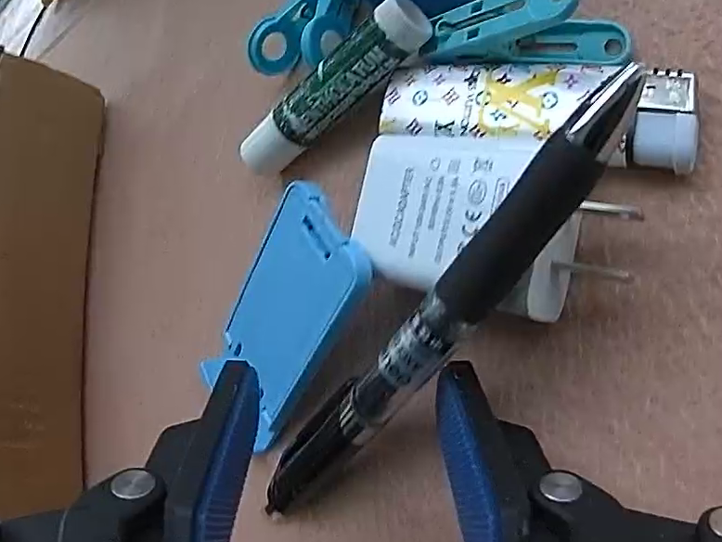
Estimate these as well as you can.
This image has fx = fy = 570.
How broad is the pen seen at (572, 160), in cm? 1.1 cm
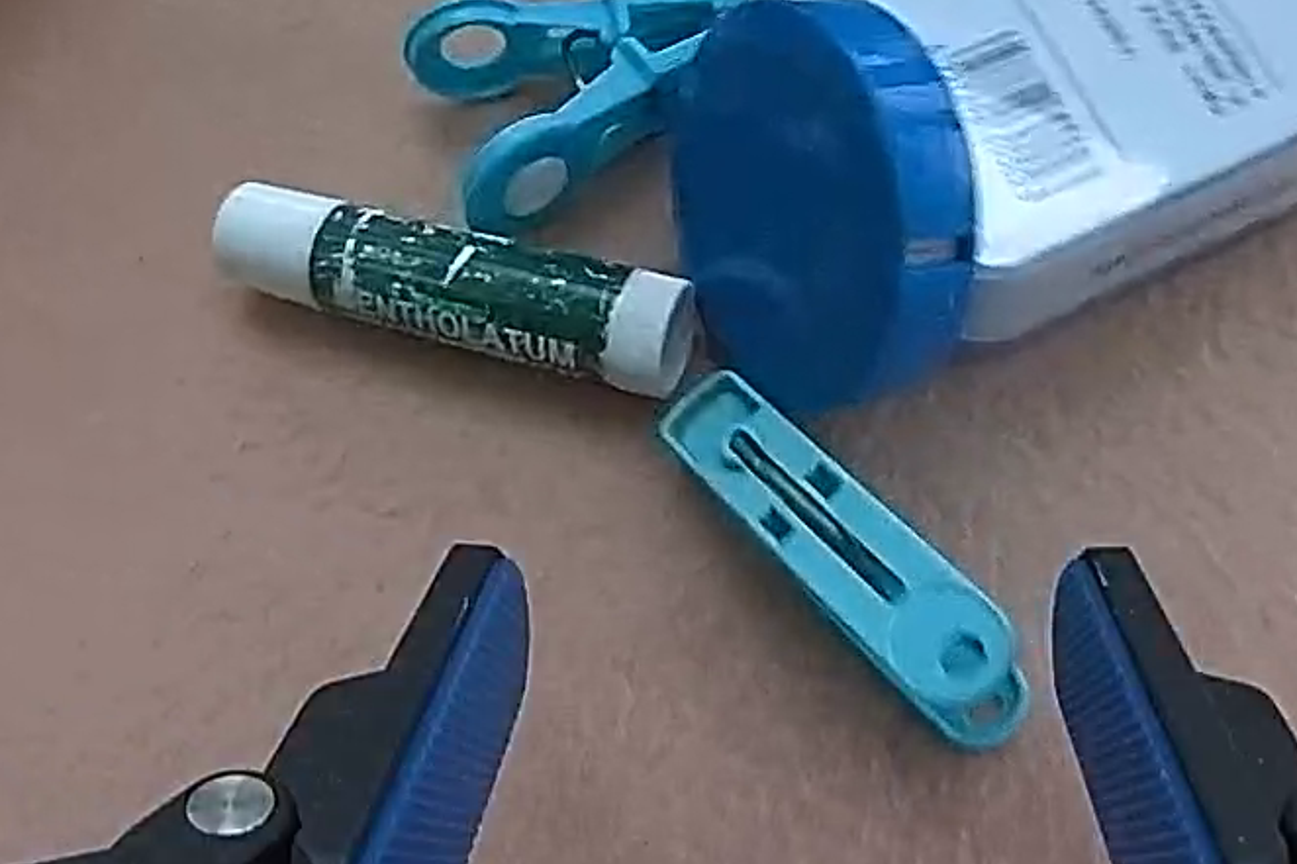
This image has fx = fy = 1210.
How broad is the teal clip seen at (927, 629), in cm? 1.3 cm
